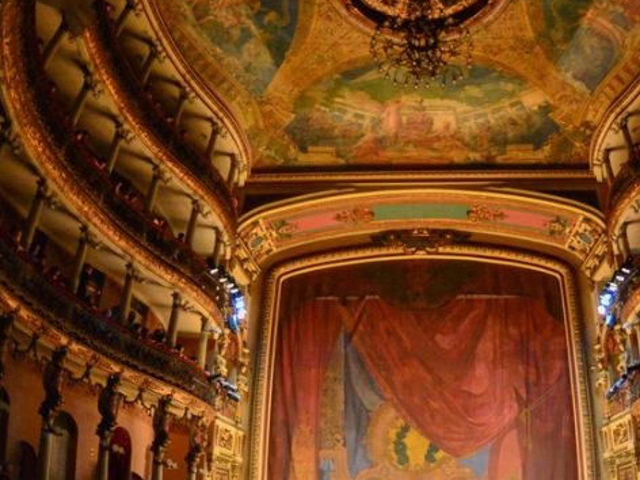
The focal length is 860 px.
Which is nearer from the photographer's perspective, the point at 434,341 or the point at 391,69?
the point at 391,69

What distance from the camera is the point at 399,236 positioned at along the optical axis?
2851cm

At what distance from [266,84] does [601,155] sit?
948 centimetres

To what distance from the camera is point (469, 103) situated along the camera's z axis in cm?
2426

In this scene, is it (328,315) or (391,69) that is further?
(328,315)

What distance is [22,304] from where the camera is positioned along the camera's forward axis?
14.9 metres

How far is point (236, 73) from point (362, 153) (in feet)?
16.4

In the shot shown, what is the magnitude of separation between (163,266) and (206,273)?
2.01 meters

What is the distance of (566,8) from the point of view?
2090 cm

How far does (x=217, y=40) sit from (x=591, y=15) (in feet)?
30.7

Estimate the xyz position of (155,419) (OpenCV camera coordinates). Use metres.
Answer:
(-3.61, 3.98, 19.79)

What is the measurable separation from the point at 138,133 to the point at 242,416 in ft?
35.4

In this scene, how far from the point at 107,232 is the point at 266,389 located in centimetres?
1060

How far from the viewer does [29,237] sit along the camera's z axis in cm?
1564

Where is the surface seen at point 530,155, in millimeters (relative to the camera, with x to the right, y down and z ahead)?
(6321, -2546, 25211)

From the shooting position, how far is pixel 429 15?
22160mm

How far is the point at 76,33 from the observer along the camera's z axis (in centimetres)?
499

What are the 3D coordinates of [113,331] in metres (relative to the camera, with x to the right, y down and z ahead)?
(-4.08, 1.82, 17.85)

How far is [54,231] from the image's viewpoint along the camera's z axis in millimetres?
20538

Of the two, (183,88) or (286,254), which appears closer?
(183,88)

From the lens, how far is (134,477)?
73.0 ft
